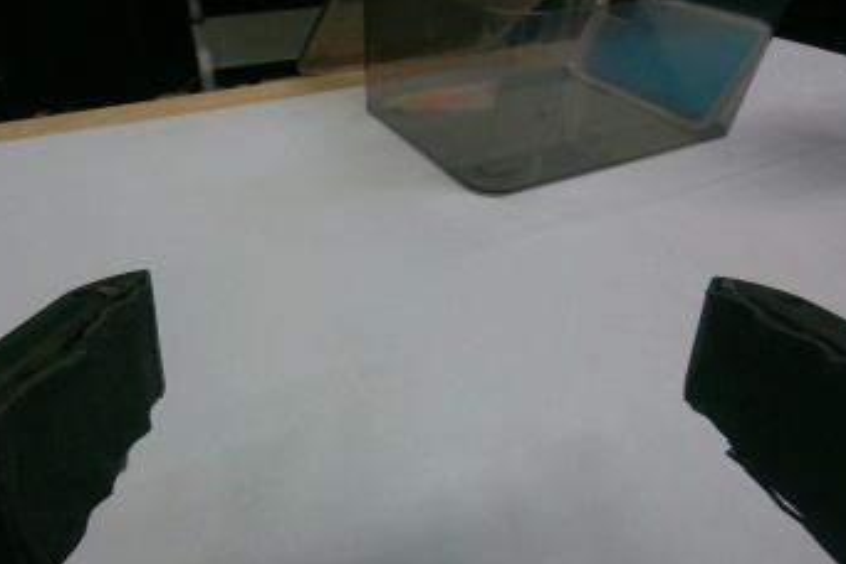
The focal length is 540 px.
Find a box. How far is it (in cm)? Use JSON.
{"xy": [545, 77], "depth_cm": 27.4}
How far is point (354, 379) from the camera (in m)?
0.20
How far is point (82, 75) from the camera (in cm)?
150.1
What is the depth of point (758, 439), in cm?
7.7
